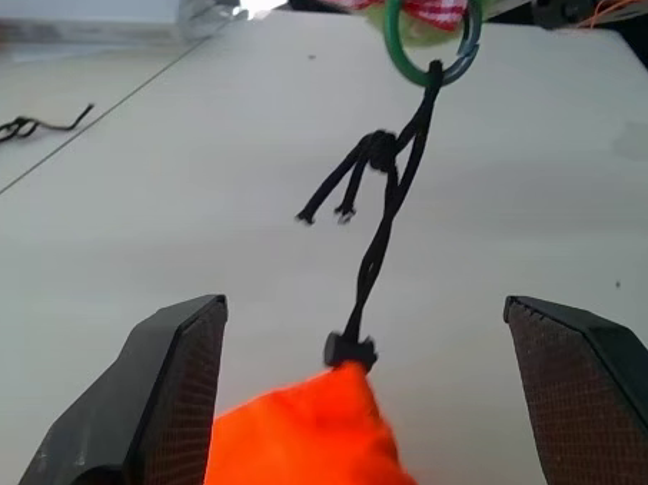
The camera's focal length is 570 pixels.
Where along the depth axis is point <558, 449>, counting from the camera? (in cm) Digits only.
8.1

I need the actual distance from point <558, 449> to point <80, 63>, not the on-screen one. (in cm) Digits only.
49.3

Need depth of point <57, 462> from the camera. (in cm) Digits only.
5.9

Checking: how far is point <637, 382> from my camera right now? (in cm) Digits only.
6.9

